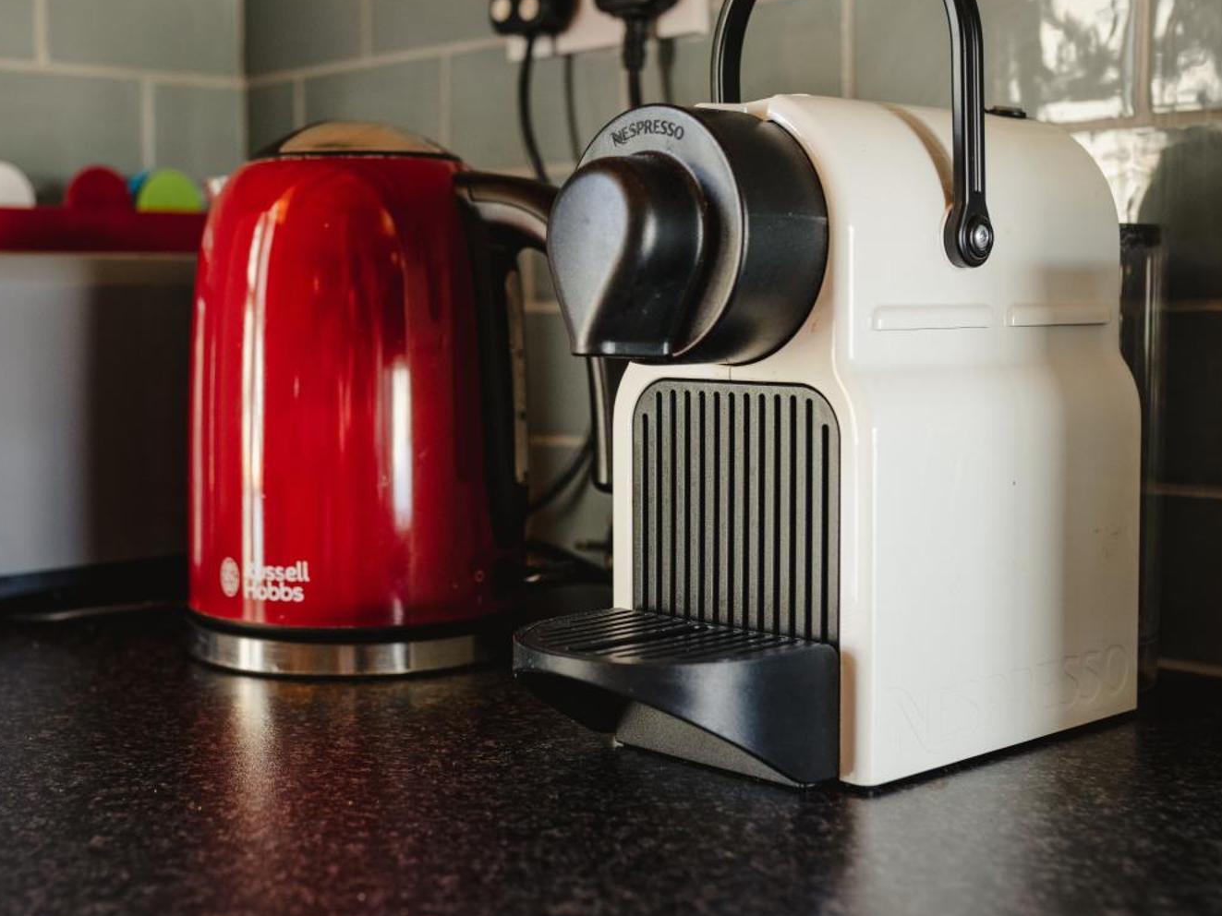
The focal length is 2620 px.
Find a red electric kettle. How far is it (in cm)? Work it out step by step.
Pixel: (356, 407)
Opposite edges: (338, 673), (379, 126)
Span in the image = sqrt((379 - 338)^2 + (673 - 126)^2) = 549 px
Real span ≈ 23.4 cm
Distance = focal length * real span / span in the image = 2620 * 23.4 / 549 = 111.7 cm
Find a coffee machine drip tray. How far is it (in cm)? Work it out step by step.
Pixel: (693, 690)
Opposite edges: (515, 645), (837, 723)
Span in the image = sqrt((837 - 515)^2 + (723 - 645)^2) = 331 px
Real span ≈ 11.7 cm
Distance = focal length * real span / span in the image = 2620 * 11.7 / 331 = 92.6 cm
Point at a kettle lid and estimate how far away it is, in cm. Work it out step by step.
Pixel: (353, 141)
Opposite edges: (262, 149), (451, 152)
Span in the image = sqrt((451 - 262)^2 + (152 - 149)^2) = 189 px
Real span ≈ 8.2 cm
Distance = focal length * real span / span in the image = 2620 * 8.2 / 189 = 113.7 cm
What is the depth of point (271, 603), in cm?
112.3
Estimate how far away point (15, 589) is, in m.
1.262
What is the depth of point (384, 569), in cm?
111.6
